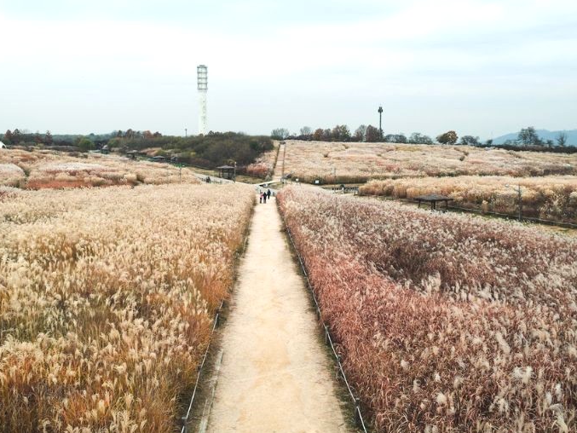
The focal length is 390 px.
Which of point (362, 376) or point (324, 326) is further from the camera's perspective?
point (324, 326)

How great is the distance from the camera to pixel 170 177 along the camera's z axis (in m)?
55.1

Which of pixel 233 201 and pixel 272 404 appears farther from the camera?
pixel 233 201

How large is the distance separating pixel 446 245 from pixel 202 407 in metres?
11.6

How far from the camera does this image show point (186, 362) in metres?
6.79

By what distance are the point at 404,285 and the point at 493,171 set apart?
6956 cm

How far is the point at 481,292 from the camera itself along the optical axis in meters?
9.25

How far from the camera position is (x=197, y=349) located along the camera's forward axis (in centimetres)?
753

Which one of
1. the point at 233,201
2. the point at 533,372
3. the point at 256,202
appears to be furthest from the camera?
the point at 256,202

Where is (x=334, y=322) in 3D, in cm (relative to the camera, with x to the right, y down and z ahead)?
(105, 243, 911)

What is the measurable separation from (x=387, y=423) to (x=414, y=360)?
134cm

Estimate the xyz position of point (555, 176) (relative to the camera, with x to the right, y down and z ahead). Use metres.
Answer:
(41.17, -6.28, 62.04)

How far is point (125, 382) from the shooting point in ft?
18.4

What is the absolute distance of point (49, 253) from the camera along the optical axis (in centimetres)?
1117

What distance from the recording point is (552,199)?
32725 millimetres

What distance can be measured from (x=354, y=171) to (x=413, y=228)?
2142 inches

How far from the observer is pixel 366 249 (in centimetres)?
1478

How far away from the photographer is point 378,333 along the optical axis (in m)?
7.15

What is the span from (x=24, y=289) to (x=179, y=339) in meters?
3.47

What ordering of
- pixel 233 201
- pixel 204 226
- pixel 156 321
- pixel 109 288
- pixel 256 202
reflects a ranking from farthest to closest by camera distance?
pixel 256 202
pixel 233 201
pixel 204 226
pixel 109 288
pixel 156 321

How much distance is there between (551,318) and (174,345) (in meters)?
7.28

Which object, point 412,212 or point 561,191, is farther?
point 561,191

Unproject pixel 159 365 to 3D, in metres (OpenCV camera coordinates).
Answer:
(-1.94, 2.24, 5.93)
